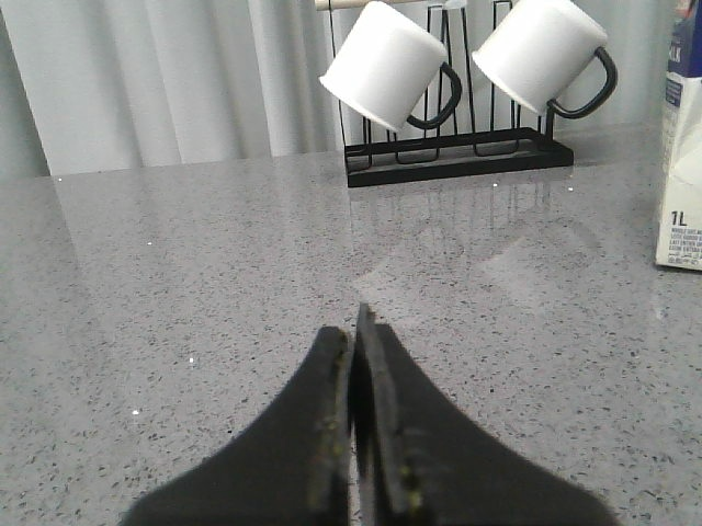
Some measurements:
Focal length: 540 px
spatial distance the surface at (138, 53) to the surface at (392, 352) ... 66 cm
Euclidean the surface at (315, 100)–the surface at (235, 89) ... 10 cm
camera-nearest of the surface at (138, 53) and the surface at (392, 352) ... The surface at (392, 352)
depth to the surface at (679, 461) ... 20 cm
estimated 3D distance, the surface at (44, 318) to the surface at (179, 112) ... 39 cm
